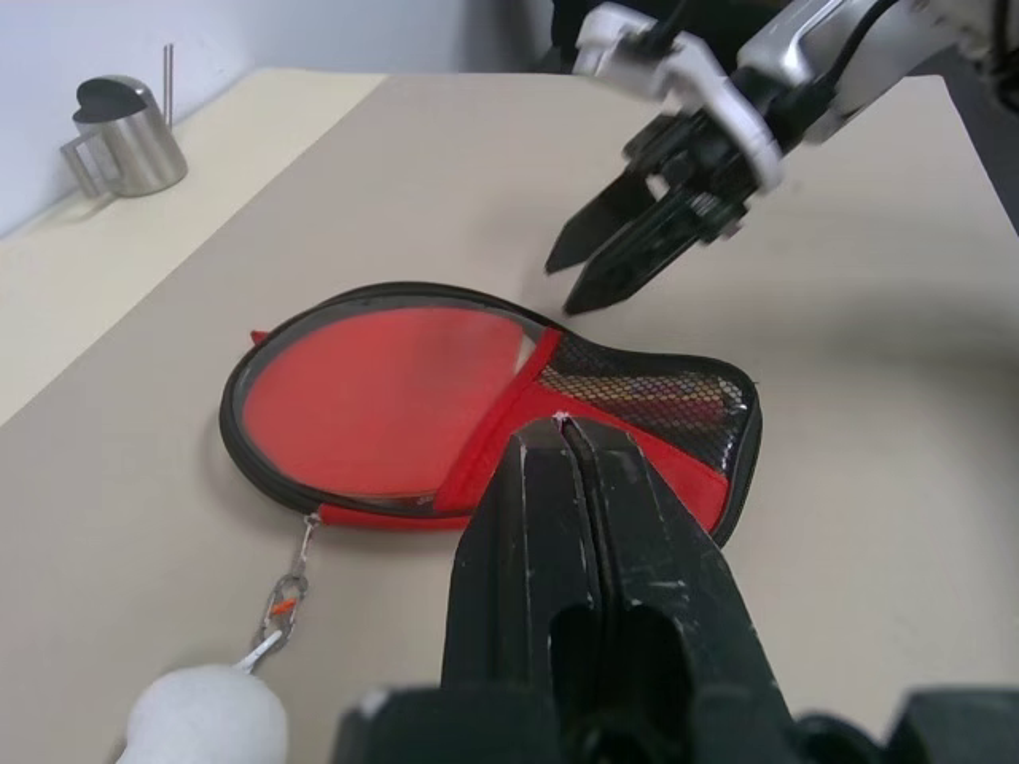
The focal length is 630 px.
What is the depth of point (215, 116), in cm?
69.5
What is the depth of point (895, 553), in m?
0.263
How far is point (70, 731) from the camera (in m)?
0.241
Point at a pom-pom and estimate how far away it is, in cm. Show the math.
Pixel: (199, 718)
Edge pixels: (129, 713), (285, 713)
Size in the image = 285 − 129 = 156 px
True size ≈ 5.3 cm
Distance from the camera = focal length × true size / size in the image = 630 × 5.3 / 156 = 21.4 cm
